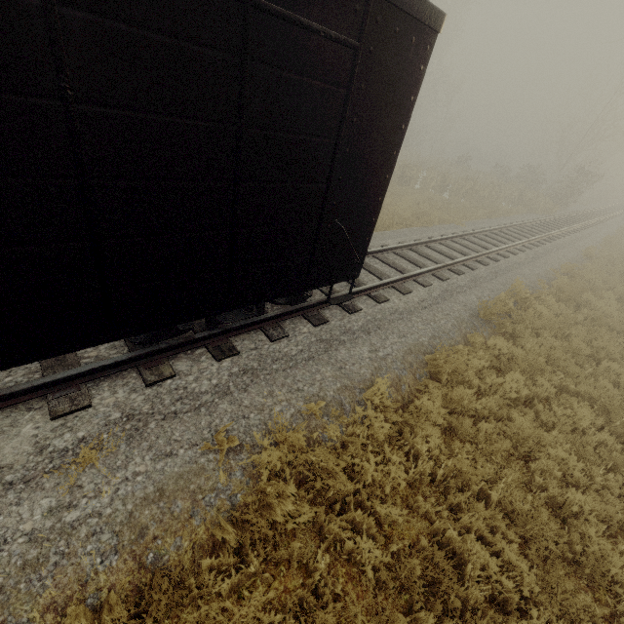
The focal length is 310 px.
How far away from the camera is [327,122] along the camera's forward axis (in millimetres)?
3559

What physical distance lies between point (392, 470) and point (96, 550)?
132 inches

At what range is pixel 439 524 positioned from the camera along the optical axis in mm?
4027

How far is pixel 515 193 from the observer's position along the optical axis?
86.8ft

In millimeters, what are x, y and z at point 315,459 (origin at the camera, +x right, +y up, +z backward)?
(48, -2056, -4344)

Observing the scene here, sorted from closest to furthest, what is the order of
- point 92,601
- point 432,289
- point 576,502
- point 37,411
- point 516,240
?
point 92,601 < point 37,411 < point 576,502 < point 432,289 < point 516,240

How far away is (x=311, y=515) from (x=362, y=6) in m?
5.48

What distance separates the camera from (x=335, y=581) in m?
3.53

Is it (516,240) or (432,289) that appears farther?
(516,240)

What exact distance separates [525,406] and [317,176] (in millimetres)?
6172

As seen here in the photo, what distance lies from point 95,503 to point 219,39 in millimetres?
4490

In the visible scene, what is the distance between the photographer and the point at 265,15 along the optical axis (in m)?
2.61

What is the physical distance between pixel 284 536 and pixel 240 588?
2.18ft

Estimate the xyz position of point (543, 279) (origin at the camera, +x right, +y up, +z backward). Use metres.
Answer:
(9.03, 1.27, -12.16)

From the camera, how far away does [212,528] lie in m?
3.53

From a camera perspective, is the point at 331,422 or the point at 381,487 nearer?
the point at 381,487

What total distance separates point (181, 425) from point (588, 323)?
38.6ft

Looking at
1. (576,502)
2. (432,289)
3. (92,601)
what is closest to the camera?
(92,601)

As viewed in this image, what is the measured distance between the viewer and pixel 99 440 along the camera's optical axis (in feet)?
11.9

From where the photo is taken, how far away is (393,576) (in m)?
3.67

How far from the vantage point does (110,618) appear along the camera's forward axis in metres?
2.83

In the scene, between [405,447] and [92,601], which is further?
[405,447]
